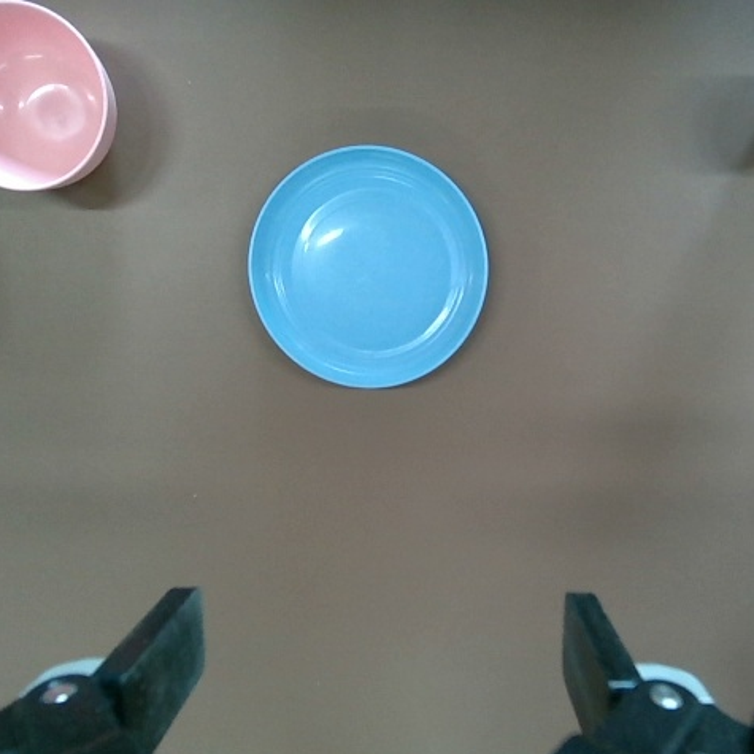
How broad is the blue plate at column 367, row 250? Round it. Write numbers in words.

Twenty centimetres.

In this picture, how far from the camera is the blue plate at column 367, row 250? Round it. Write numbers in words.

Fifty-three centimetres.

